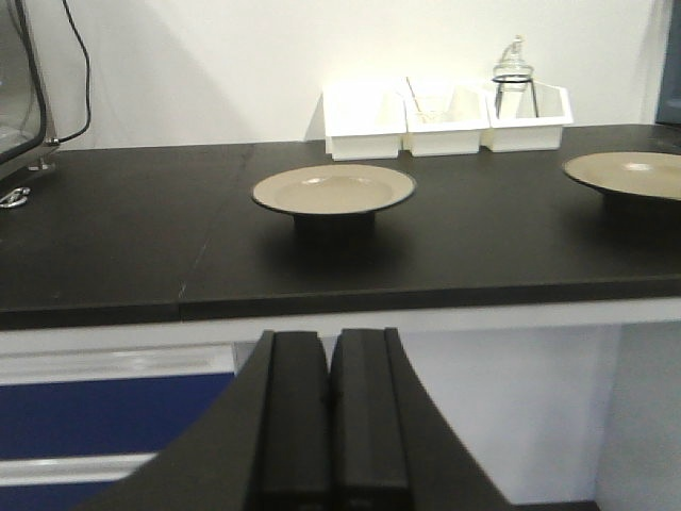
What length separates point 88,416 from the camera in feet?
2.03

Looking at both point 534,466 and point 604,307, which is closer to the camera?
point 604,307

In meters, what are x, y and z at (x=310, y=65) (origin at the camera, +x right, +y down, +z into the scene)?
(-0.040, -0.375, 1.183)

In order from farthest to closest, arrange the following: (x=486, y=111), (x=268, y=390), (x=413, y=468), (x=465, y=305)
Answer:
(x=486, y=111) > (x=465, y=305) > (x=268, y=390) > (x=413, y=468)

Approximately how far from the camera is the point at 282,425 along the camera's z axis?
92 mm

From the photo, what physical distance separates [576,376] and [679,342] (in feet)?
0.80

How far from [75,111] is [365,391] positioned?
4.228 ft

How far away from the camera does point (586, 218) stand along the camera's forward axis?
0.69 metres

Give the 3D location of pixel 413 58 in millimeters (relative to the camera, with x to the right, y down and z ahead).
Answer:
(191, -391, 1183)

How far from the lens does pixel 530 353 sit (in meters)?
1.03

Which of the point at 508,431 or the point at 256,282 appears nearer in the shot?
the point at 256,282

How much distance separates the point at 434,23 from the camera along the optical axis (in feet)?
3.80

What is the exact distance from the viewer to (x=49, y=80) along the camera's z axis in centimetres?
117.9

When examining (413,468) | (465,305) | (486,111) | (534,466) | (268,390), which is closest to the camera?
(413,468)

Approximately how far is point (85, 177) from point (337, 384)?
1.02 metres

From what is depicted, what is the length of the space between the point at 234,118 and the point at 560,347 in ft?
2.78

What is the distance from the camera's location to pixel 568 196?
2.544 feet

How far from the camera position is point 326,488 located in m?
0.08

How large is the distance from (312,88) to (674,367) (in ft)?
2.88

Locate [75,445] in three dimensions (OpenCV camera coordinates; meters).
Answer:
(-0.302, 0.254, 0.634)

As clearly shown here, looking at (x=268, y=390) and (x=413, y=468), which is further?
(x=268, y=390)

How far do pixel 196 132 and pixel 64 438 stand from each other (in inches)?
30.32

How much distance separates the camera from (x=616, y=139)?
1.10 meters
